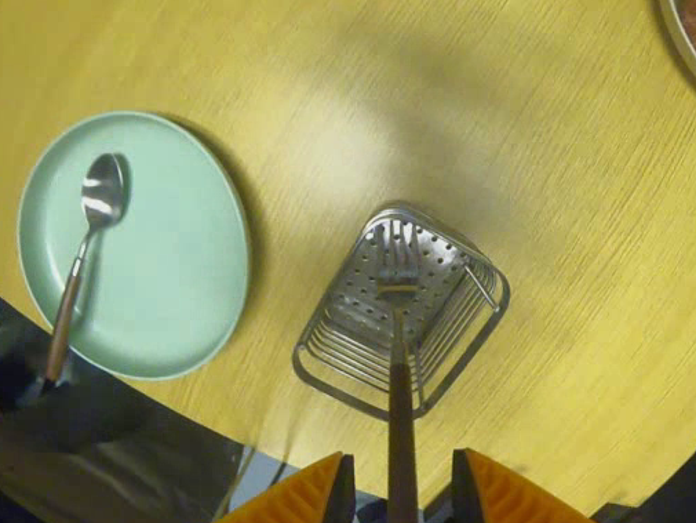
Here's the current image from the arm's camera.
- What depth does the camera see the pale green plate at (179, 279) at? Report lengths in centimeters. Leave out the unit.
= 31.4
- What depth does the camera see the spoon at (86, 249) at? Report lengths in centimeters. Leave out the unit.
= 31.3
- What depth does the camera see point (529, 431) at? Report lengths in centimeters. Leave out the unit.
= 31.2
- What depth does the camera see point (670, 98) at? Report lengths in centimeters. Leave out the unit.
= 24.3
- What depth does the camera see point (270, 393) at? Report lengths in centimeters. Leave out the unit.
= 33.5
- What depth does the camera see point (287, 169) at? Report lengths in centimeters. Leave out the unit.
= 29.5
